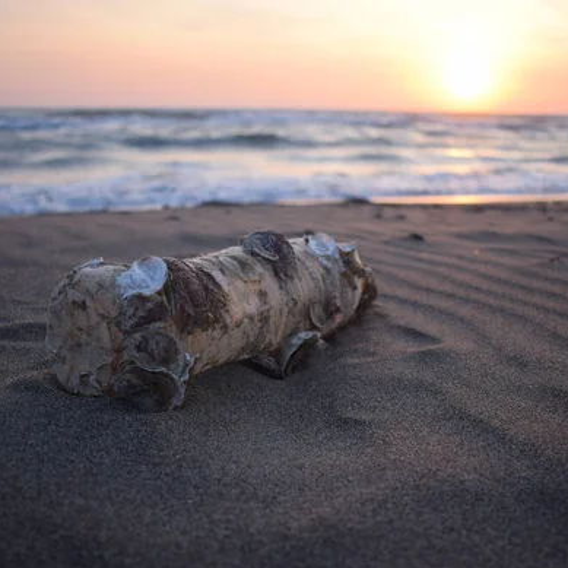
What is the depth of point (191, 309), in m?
0.650
